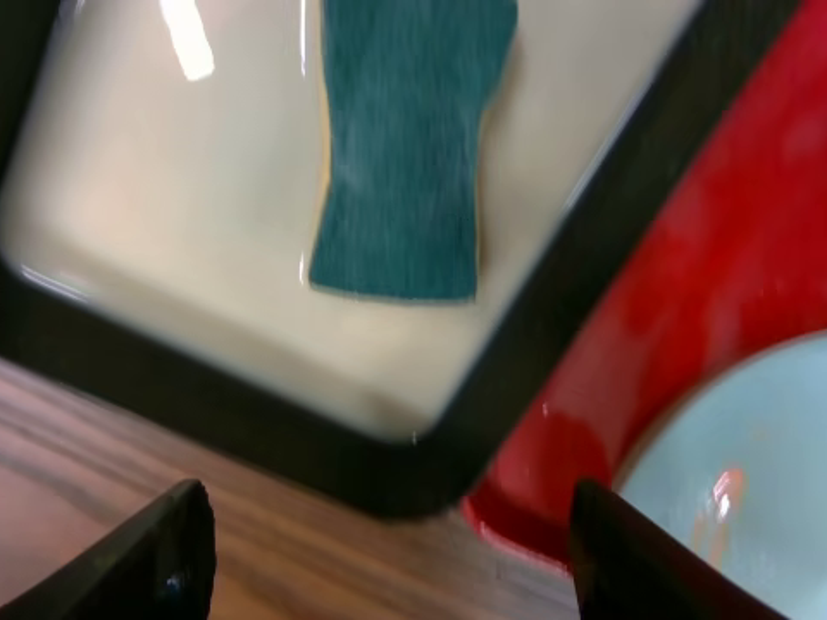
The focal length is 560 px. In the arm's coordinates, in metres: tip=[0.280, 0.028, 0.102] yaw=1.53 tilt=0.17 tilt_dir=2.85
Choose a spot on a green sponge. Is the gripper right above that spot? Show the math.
Green sponge: pixel (412, 50)
Going straight down, the gripper lands at: (376, 315)
Error right in the picture ≈ 0.009 m
Error up in the picture ≈ 0.083 m
Picture right, in the arm's axes = (cos(yaw), sin(yaw)) = (cos(1.53), sin(1.53)) = (0.041, 0.999)
Picture up, in the arm's axes = (-sin(yaw), cos(yaw)) = (-0.999, 0.041)
Move = error right × picture right + error up × picture up = 0.009 × (0.041, 0.999) + 0.083 × (-0.999, 0.041) = (-0.083, 0.012) m
New position = tip + move = (0.280, 0.028) + (-0.083, 0.012) = (0.197, 0.040) m
Length of the move = √((-0.083)² + 0.012²) = 0.084 m
Lined up (within 0.02 m)? 0.084 ≥ 0.02, so no
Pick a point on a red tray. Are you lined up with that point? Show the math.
Red tray: pixel (776, 257)
Going straight down, the gripper lands at: (376, 315)
Error right in the picture ≈ 0.146 m
Error up in the picture ≈ 0.022 m
Picture right, in the arm's axes = (cos(yaw), sin(yaw)) = (cos(1.53), sin(1.53)) = (0.041, 0.999)
Picture up, in the arm's axes = (-sin(yaw), cos(yaw)) = (-0.999, 0.041)
Move = error right × picture right + error up × picture up = 0.146 × (0.041, 0.999) + 0.022 × (-0.999, 0.041) = (-0.016, 0.147) m
New position = tip + move = (0.280, 0.028) + (-0.016, 0.147) = (0.264, 0.175) m
Length of the move = √((-0.016)² + 0.147²) = 0.148 m
Lined up (within 0.02 m)? 0.148 ≥ 0.02, so no
